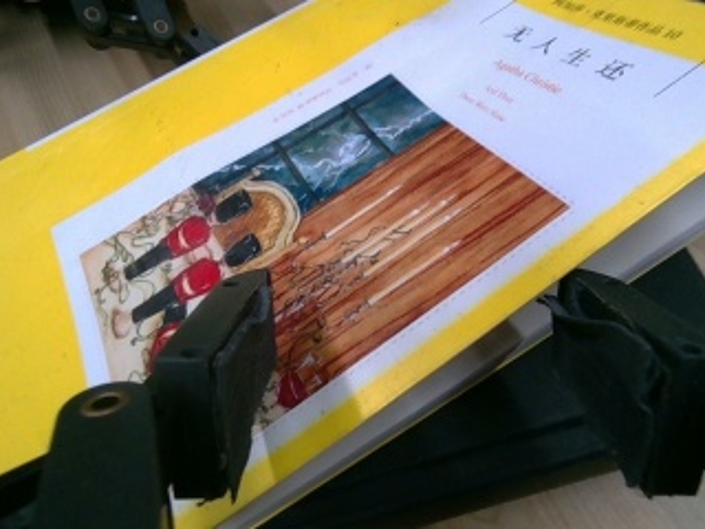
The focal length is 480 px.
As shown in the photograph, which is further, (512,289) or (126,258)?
(126,258)

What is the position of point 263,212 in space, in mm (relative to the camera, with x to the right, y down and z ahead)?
(-26, -15, 139)

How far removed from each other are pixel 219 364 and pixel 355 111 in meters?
0.11

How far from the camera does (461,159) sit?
131 mm

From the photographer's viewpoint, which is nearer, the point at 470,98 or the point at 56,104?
the point at 470,98

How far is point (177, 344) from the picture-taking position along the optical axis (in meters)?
0.07

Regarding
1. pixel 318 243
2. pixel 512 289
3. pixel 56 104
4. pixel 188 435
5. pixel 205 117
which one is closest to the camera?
pixel 188 435

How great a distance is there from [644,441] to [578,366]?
0.02 m

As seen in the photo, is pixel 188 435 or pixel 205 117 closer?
pixel 188 435

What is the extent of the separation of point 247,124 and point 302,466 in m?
0.11

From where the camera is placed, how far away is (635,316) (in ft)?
0.22

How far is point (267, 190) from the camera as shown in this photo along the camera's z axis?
5.64 inches

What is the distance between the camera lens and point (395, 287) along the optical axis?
11.5cm

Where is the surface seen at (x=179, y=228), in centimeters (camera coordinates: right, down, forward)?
(-5.1, -1.1, 14.4)

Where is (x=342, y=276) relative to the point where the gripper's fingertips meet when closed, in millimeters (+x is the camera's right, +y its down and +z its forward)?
(-16, -3, 9)

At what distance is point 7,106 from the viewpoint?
0.867ft

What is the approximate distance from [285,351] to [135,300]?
0.06m

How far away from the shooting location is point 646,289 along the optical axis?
0.413 ft

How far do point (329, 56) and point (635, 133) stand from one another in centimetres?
10.5

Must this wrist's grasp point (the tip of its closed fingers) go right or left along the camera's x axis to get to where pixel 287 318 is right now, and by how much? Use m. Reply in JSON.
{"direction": "left", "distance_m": 0.030}

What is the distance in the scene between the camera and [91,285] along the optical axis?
14.1 cm

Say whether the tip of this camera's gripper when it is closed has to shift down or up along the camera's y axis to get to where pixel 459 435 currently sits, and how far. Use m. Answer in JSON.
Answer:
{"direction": "down", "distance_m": 0.037}

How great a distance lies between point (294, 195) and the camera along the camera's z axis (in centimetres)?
14.0

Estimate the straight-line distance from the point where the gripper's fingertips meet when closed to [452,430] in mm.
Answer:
39

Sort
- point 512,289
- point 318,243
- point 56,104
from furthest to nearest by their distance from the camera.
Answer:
point 56,104, point 318,243, point 512,289

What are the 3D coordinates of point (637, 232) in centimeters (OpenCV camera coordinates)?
(7.0, -0.8, 11.4)

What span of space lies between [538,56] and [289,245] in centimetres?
9.6
